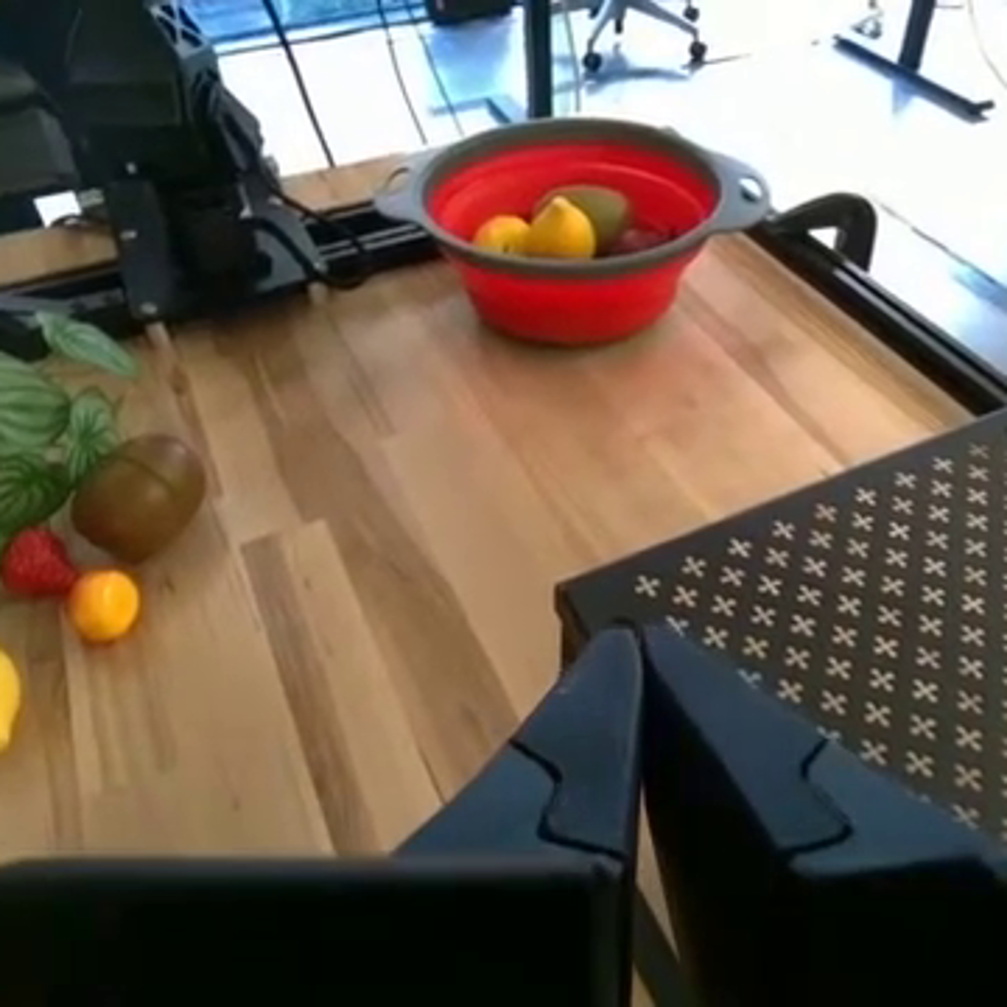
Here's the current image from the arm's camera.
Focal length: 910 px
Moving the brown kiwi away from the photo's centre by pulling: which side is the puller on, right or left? Left
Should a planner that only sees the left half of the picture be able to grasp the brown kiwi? Yes
